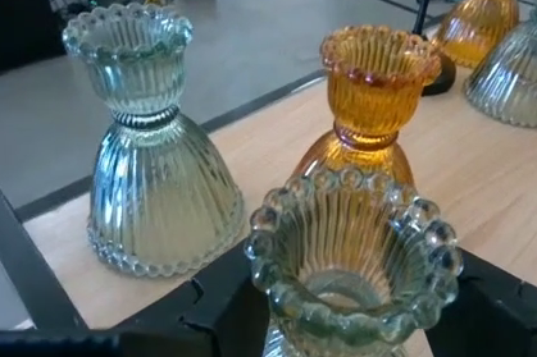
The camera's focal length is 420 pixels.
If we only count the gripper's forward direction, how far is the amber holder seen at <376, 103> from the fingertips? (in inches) 1.2 inches
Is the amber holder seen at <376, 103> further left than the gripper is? no
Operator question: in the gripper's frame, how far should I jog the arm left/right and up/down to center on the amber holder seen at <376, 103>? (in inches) right 0.5 inches; up 1.3 inches
